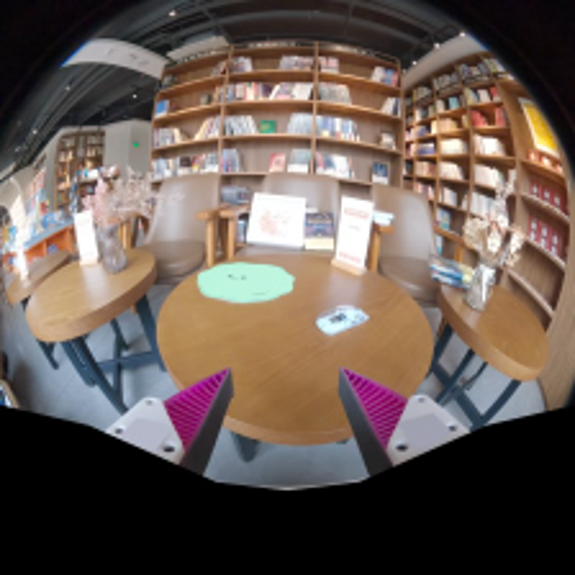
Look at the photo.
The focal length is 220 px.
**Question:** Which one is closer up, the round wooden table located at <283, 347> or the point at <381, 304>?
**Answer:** round wooden table located at <283, 347>

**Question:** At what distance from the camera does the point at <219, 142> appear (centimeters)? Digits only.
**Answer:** 173.7

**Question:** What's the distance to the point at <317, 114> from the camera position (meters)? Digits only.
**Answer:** 1.720

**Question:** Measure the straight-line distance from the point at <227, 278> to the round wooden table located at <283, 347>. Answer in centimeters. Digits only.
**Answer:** 28.6

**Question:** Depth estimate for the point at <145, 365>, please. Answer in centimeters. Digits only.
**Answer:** 85.8

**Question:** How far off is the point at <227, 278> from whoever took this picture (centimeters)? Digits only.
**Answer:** 57.8

